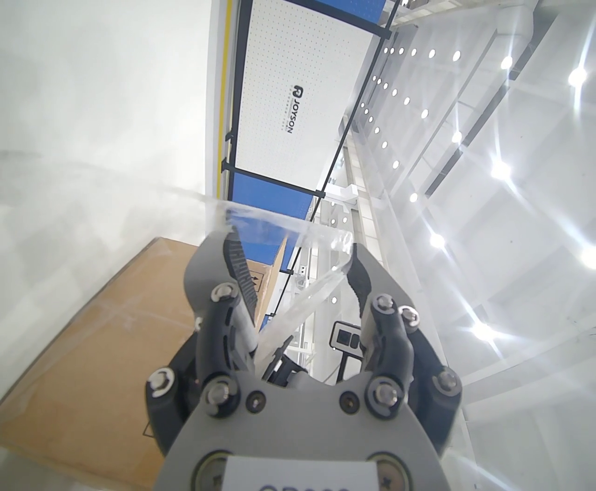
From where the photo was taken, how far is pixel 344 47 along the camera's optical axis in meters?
1.687

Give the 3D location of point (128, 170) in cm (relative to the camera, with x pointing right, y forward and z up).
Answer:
(-17.4, 21.2, 7.4)

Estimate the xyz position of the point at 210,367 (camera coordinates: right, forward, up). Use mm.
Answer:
(-27, 63, -35)

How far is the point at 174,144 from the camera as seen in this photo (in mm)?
277

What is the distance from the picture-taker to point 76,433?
0.447 feet

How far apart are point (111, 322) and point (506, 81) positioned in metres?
7.300

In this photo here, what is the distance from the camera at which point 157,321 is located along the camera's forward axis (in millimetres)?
206

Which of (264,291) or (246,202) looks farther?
(246,202)

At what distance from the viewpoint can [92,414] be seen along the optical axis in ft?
0.481

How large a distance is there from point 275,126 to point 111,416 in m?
2.363

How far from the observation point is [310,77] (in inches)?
72.69

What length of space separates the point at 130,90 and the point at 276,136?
7.303ft

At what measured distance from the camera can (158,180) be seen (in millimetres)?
264

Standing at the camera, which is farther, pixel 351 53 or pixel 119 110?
pixel 351 53

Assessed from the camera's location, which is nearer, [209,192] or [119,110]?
[119,110]

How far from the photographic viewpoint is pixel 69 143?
14.6 cm

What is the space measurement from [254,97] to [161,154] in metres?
2.151

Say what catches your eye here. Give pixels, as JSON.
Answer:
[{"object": "clear tape strip", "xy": [279, 227]}]
